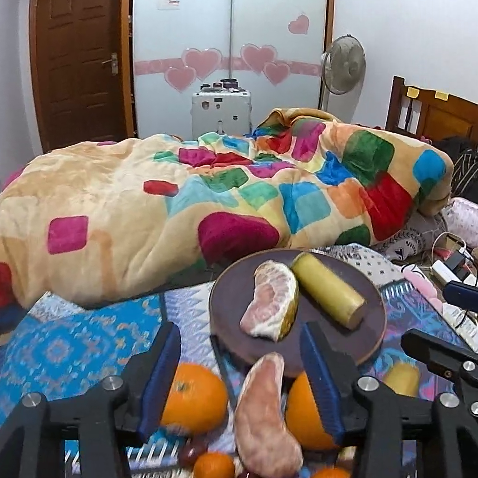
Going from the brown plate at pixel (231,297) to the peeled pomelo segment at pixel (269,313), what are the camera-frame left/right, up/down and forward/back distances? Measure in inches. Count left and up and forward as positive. -1.6, -0.5, -1.4
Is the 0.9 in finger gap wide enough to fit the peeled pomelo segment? no
